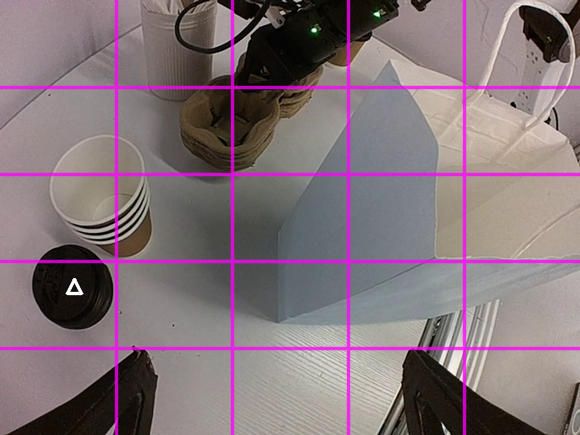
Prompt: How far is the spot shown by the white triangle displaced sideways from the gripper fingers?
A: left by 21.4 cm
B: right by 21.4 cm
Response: A

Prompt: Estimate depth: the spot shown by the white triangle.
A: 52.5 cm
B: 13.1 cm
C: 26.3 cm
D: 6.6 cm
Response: C

